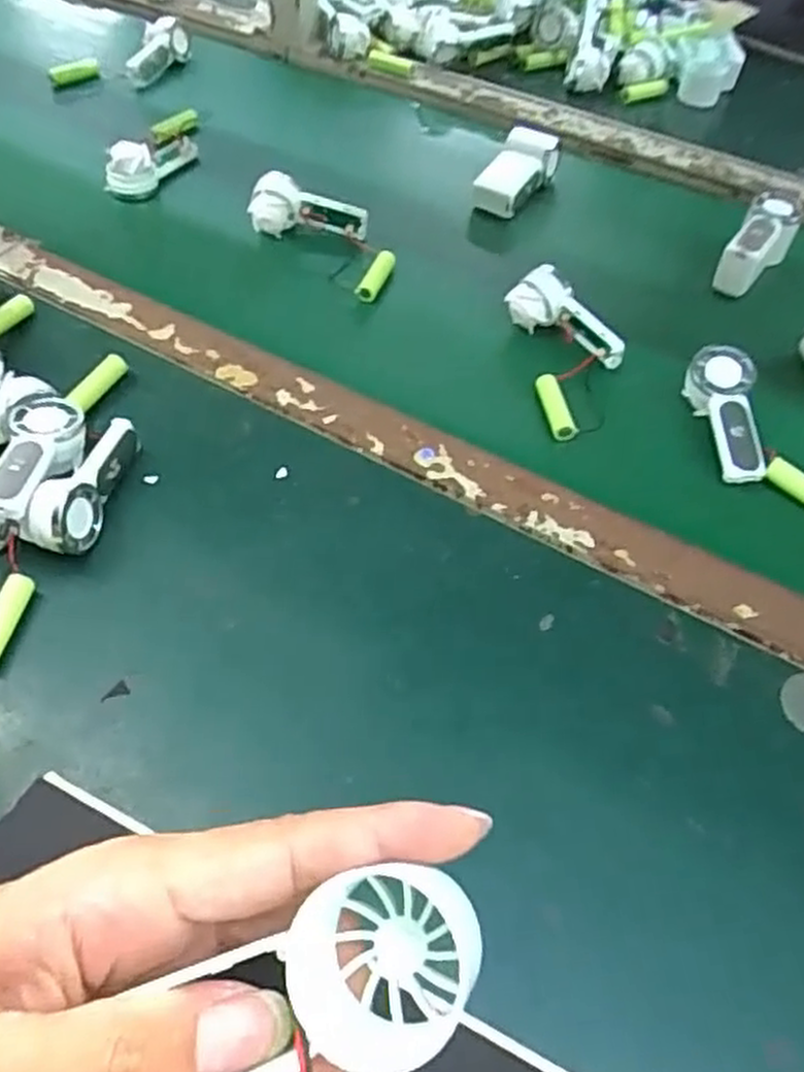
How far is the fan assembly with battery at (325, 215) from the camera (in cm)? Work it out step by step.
Edge pixels: (254, 184), (391, 275)
True size ≈ 12.8 cm
Apparent size = √((391 − 254)² + (275 − 184)²) = 164 px
Focal length ≈ 810 px
Depth = focal length × true size / apparent size = 810 × 12.8 / 164 = 63.2 cm
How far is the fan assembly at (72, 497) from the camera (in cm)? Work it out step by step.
Edge pixels: (119, 418), (57, 554)
True size ≈ 8.6 cm
Apparent size = √((119 − 57)² + (554 − 418)²) = 149 px
Depth = focal length × true size / apparent size = 810 × 8.6 / 149 = 46.8 cm
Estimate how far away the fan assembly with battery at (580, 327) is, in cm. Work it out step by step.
Edge pixels: (523, 276), (578, 434)
True size ≈ 11.4 cm
Apparent size = √((578 − 523)² + (434 − 276)²) = 167 px
Depth = focal length × true size / apparent size = 810 × 11.4 / 167 = 55.3 cm
